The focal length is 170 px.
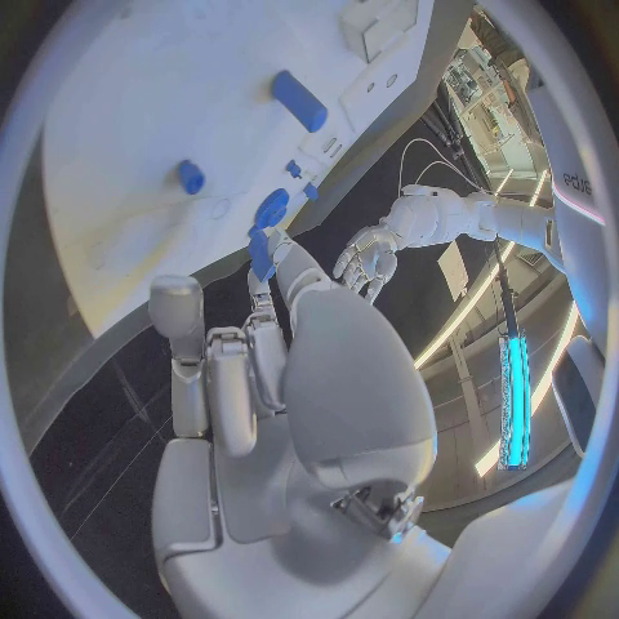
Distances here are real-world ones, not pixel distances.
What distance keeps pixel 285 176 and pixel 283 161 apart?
0.03 metres

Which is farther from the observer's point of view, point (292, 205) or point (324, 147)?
point (292, 205)

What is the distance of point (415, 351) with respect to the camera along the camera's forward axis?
1.08 m

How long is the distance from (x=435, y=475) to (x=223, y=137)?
3174 millimetres

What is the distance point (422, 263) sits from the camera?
974mm

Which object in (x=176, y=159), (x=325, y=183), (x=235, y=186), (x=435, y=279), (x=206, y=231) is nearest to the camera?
(x=176, y=159)

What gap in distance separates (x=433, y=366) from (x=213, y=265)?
3353mm

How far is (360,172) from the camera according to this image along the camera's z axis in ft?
1.73

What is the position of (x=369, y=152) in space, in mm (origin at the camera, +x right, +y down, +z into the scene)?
(184, -348, 391)

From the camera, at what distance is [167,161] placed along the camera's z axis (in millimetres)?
61

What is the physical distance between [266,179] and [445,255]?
4.235ft

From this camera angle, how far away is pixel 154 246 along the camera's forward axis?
0.11 metres

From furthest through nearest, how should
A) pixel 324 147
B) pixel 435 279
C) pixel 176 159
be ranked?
pixel 435 279 > pixel 324 147 > pixel 176 159

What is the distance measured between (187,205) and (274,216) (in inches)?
5.45

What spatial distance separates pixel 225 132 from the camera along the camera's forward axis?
77 millimetres

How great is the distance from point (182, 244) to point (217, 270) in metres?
0.13

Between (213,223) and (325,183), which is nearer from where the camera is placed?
(213,223)

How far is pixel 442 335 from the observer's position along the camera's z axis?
1.88 meters

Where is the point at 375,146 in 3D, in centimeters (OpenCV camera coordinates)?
(20.2, -36.4, 38.2)

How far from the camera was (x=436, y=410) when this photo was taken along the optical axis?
2109 mm

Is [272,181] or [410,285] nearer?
[272,181]

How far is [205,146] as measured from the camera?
0.07m

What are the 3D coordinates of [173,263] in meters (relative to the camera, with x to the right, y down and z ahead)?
(-0.135, -0.037, 0.148)
